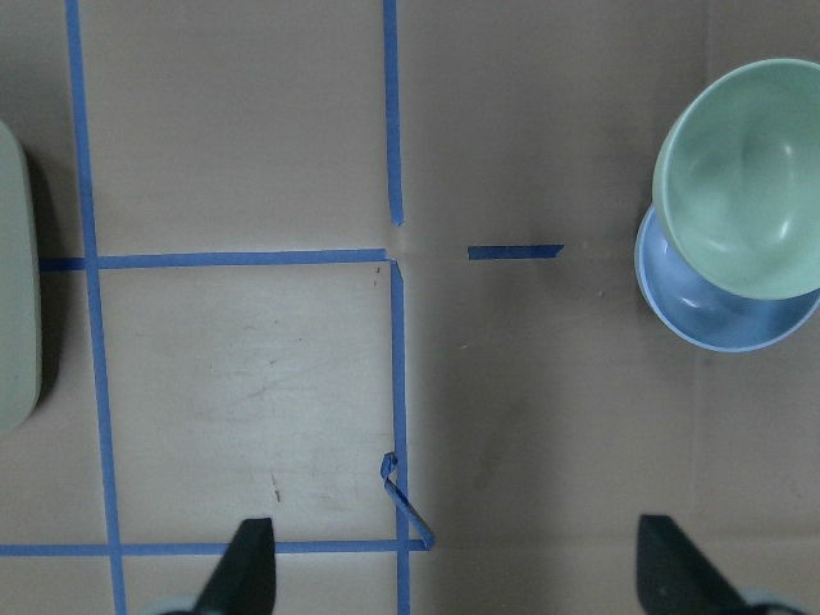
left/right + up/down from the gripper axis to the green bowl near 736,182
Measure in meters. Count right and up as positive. [0.20, 0.12]
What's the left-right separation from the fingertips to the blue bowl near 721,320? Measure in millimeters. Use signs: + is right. 214
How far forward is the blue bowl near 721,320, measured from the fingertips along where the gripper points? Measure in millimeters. 278
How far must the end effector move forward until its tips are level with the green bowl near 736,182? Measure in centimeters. 25
